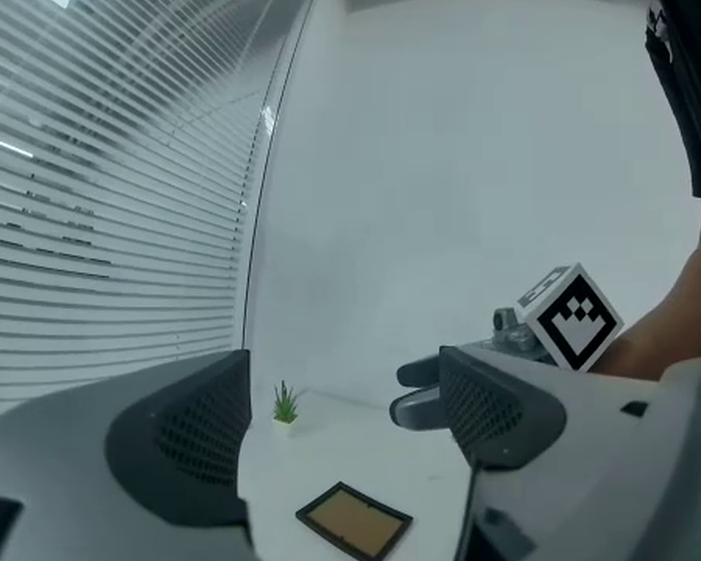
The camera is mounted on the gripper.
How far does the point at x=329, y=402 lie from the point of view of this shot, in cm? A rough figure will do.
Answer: Its depth is about 75 cm.
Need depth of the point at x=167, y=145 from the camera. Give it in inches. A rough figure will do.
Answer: Estimated at 13 in.
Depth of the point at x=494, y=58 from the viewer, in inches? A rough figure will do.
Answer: 24 in.
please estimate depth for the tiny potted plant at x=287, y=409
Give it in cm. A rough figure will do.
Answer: That's 58 cm.
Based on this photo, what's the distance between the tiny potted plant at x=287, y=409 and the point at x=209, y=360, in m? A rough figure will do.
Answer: 0.60 m
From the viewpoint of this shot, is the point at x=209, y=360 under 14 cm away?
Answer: yes
